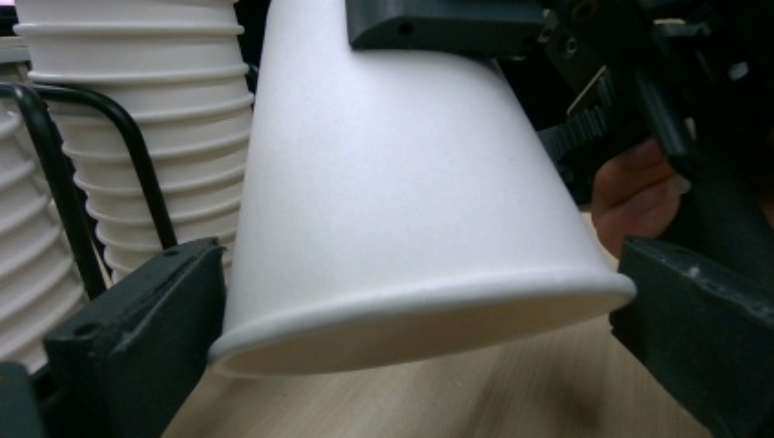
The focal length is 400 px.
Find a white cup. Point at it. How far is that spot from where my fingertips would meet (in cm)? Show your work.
Where the fingertips would meet: at (423, 241), depth: about 11.2 cm
White cup: at (417, 254), depth: about 5.7 cm
Ahead = object depth - fingertip depth = 5.7 - 11.2 = -5.5 cm
Right of the fingertips: about -0.6 cm
Down from the fingertips: about -0.1 cm
Distance = sqrt(ahead^2 + right^2 + down^2) = sqrt((-5.5)^2 + (-0.6)^2 + (-0.1)^2) = 5.5 cm
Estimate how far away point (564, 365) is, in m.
0.193
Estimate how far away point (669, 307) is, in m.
0.081
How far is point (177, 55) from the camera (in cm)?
15.3
